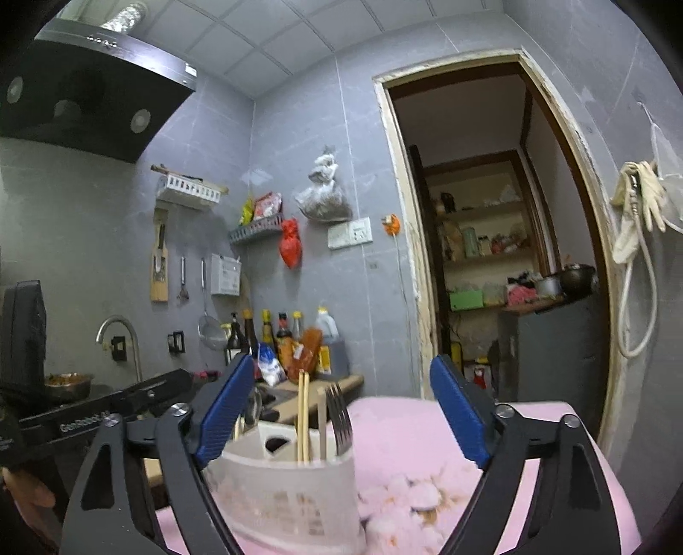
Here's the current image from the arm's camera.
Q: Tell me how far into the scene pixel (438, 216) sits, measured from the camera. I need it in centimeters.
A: I'd estimate 194.1 centimeters.
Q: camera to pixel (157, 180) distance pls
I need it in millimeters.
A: About 785 millimeters from the camera.
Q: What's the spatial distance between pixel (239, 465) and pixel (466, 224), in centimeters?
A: 218.3 centimeters or so.
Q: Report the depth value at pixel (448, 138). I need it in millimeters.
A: 1736 millimeters from the camera.
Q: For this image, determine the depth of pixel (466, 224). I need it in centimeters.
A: About 192.4 centimeters.
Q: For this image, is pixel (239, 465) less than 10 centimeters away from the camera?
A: no
